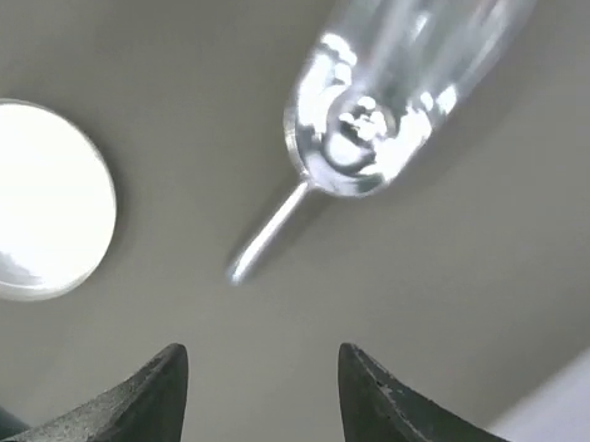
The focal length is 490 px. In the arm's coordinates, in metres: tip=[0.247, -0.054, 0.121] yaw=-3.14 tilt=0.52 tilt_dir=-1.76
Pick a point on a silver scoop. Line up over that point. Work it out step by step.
Silver scoop: pixel (402, 53)
Going straight down, the gripper lands at: (241, 250)
Error right in the image ≈ 0.076 m
Error up in the image ≈ 0.095 m
Image right, in the arm's axes = (cos(yaw), sin(yaw)) = (cos(-3.14), sin(-3.14)) = (-1.000, -0.002)
Image up, in the arm's axes = (-sin(yaw), cos(yaw)) = (0.002, -1.000)
Move = error right · image right + error up · image up = 0.076 · (-1.000, -0.002) + 0.095 · (0.002, -1.000) = (-0.076, -0.095) m
New position = tip + move = (0.247, -0.054) + (-0.076, -0.095) = (0.171, -0.149) m
Length of the move = √((-0.076)² + (-0.095)²) = 0.122 m
Lined up before moving (within 0.02 m)? 0.122 ≥ 0.02, so no
